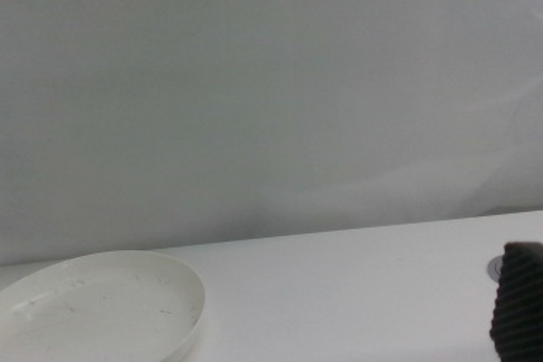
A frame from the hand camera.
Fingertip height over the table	21.1 cm
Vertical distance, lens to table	27.6 cm
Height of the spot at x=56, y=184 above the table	6.7 cm
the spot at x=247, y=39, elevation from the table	18.4 cm
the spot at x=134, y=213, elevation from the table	3.0 cm
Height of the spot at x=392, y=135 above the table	7.9 cm
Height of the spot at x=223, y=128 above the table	10.5 cm
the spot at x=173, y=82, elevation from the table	15.3 cm
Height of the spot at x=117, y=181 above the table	6.4 cm
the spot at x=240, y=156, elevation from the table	7.5 cm
